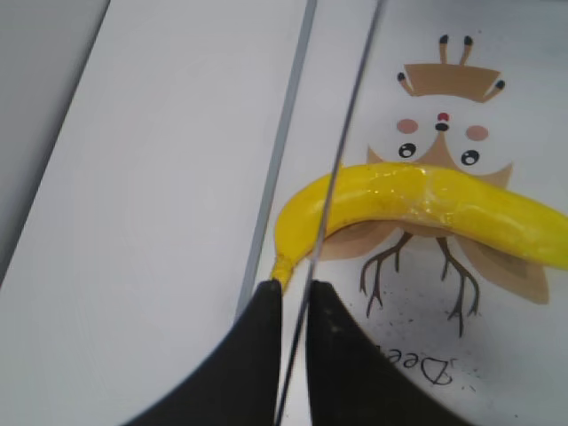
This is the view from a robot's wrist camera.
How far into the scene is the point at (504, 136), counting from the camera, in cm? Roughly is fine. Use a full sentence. The range from the camera to the point at (504, 136) is 28 centimeters.
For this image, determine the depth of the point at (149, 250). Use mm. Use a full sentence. The point at (149, 250) sits 316 millimeters from the camera.
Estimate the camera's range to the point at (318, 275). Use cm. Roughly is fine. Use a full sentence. The distance from the camera to the point at (318, 275) is 28 centimeters.
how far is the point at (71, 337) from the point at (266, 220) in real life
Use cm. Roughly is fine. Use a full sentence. distance from the point at (266, 220) to the point at (71, 337) is roughly 16 centimeters
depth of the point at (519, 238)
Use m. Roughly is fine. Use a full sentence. From the lens, the point at (519, 238) is about 0.24 meters away.
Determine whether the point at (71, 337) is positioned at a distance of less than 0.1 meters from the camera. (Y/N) N
